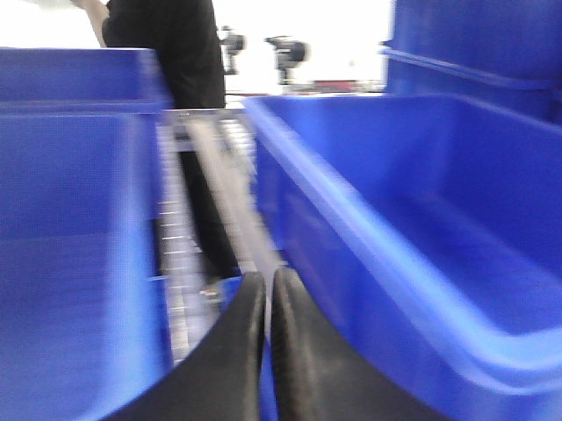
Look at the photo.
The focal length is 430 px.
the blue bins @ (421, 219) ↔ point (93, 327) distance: 47 cm.
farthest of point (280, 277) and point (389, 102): Point (389, 102).
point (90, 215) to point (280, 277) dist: 47 cm.
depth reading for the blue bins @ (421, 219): 66 cm.
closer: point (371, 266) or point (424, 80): Point (371, 266).
